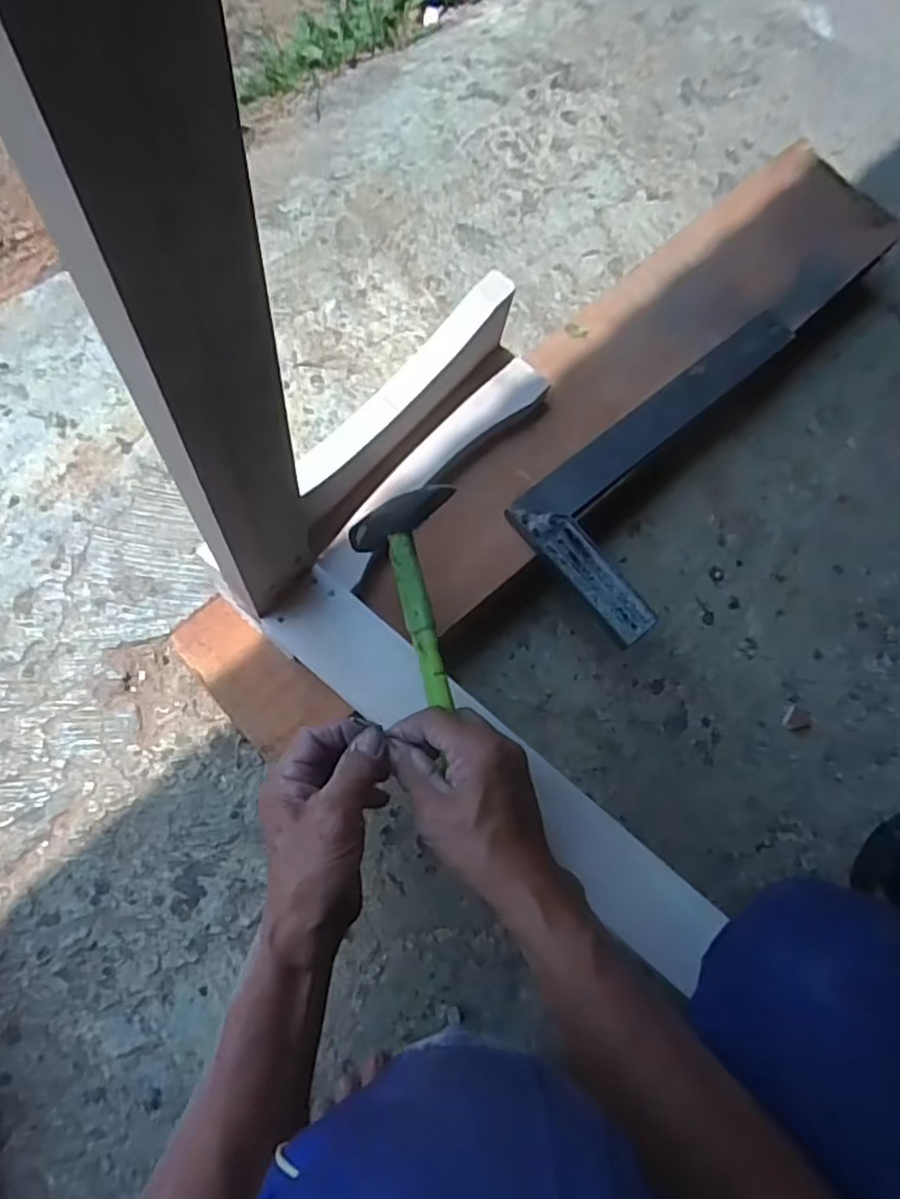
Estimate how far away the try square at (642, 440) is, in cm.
60.2
